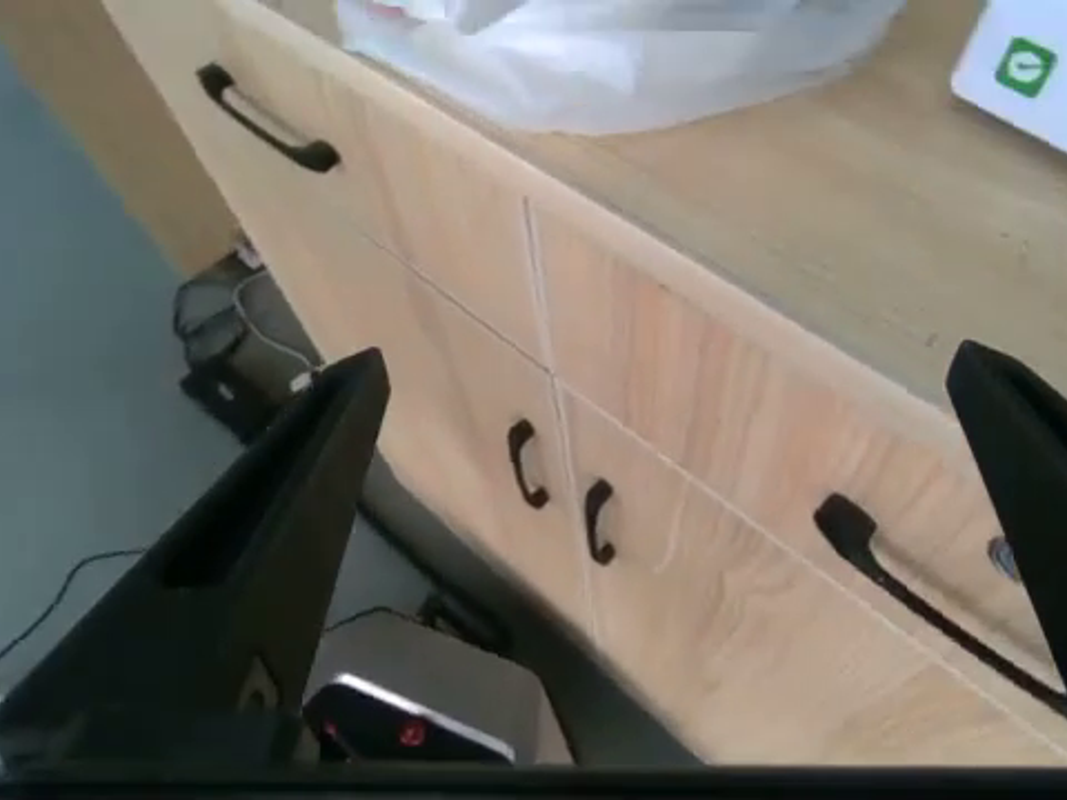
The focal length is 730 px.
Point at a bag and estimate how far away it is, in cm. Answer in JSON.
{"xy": [561, 65], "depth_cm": 25.1}
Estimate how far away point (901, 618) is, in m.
0.322
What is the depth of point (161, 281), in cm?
141.6
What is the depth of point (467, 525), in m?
0.968
